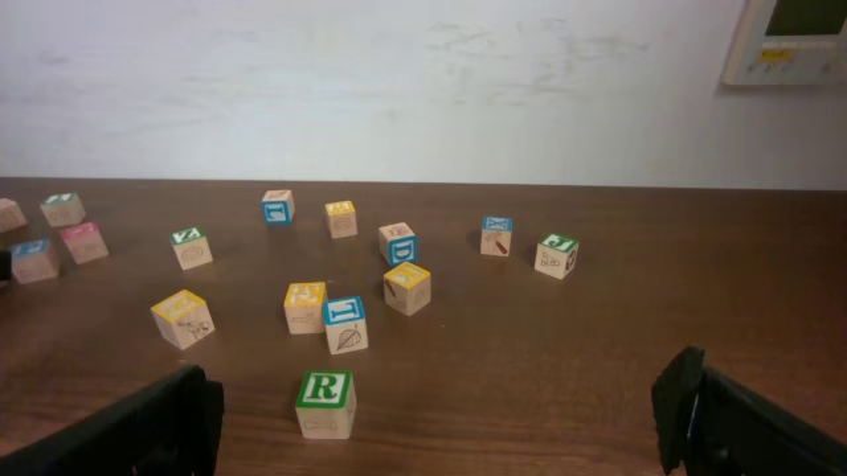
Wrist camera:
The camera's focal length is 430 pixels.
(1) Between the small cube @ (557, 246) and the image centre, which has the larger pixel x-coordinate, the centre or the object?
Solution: The object
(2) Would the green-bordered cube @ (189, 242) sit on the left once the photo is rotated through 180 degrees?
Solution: No
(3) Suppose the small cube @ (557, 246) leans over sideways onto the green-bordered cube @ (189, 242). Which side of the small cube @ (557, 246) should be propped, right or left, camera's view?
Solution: Left
